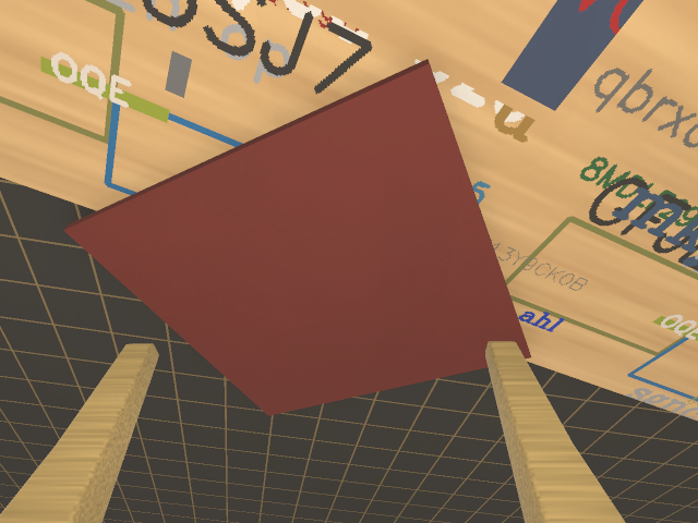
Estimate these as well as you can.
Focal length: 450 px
<question>does the camera sit more than 24 centimeters from the tile seen at 321,252
[a] Yes
[b] No</question>
<answer>b</answer>
<question>What's the distance to pixel 161,429 from the camera position?
[a] 13 centimeters
[b] 19 centimeters
[c] 26 centimeters</question>
<answer>b</answer>
<question>Work out how far pixel 509,123 is from the camera's viewpoint.
[a] 32 centimeters
[b] 14 centimeters
[c] 9 centimeters
[d] 21 centimeters</question>
<answer>c</answer>
<question>How far does pixel 623,151 lie from the point of view of this shot?
[a] 5 centimeters
[b] 3 centimeters
[c] 2 centimeters
[d] 10 centimeters</question>
<answer>d</answer>
